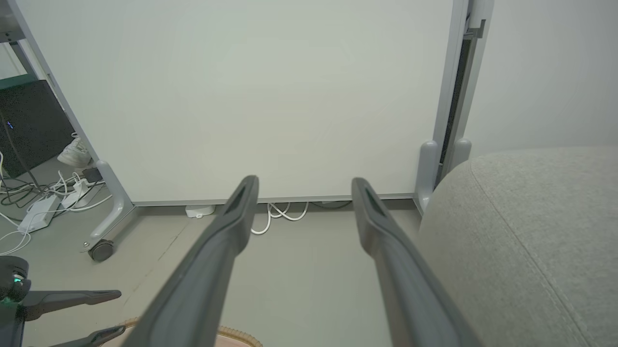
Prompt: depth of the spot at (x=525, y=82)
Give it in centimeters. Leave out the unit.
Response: 49.8

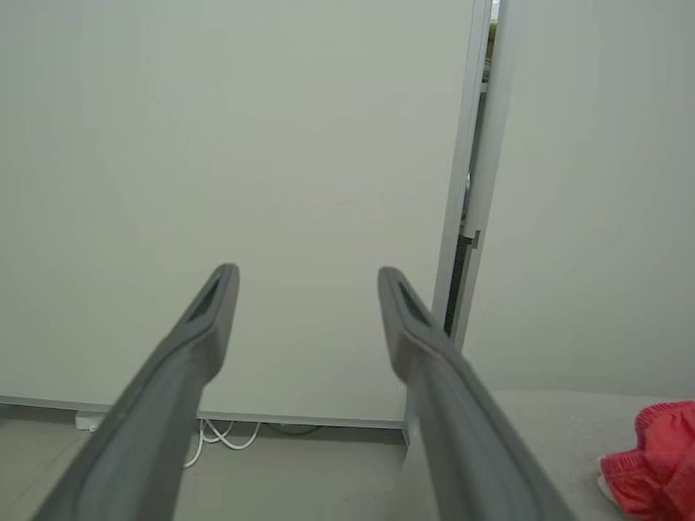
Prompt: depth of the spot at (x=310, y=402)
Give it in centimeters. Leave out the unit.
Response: 75.5

